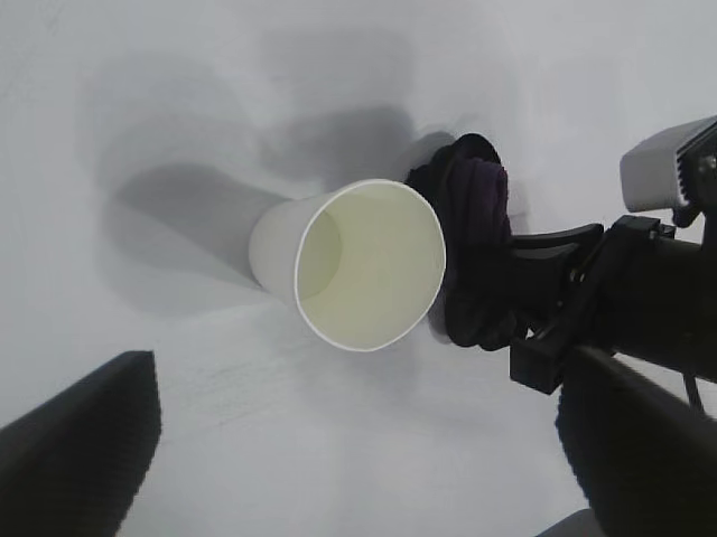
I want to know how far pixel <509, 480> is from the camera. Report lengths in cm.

around 39.5 cm

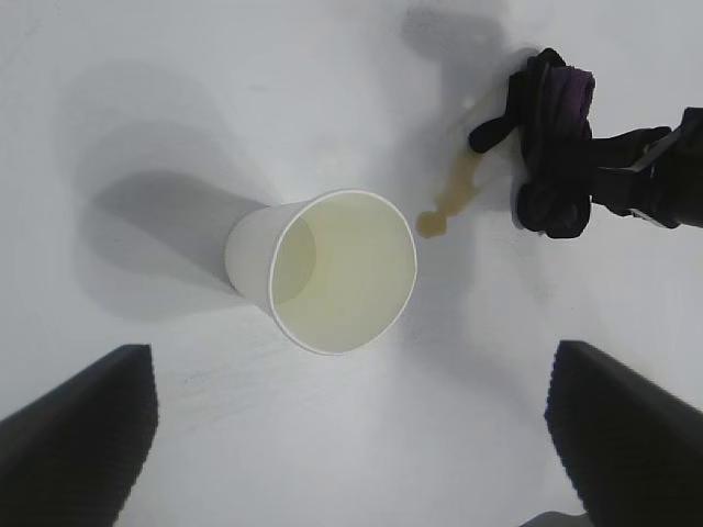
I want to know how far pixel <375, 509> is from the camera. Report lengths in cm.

around 34.7 cm

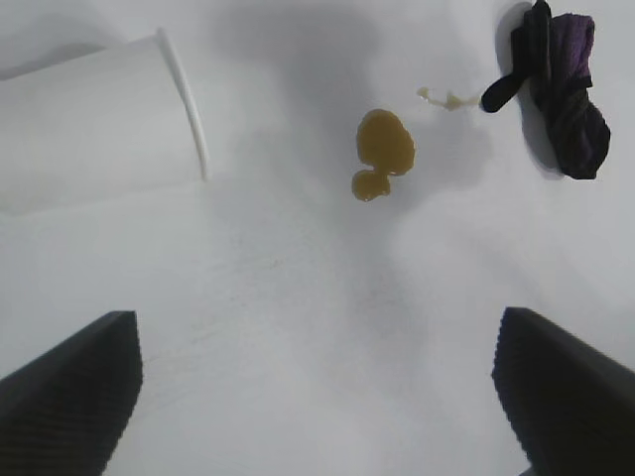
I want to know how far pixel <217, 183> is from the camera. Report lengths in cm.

around 27.1 cm

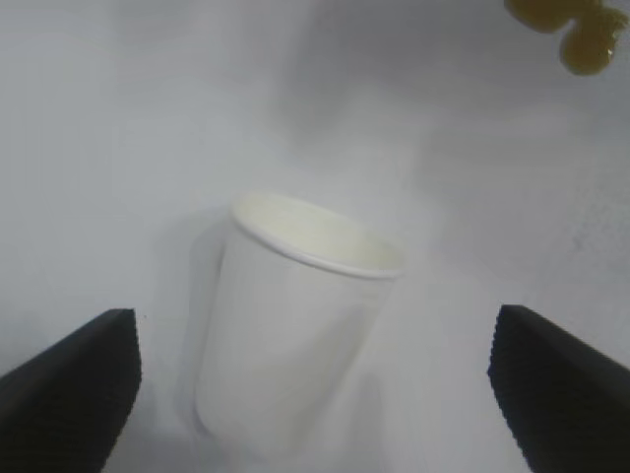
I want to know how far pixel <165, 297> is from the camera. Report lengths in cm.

around 22.6 cm

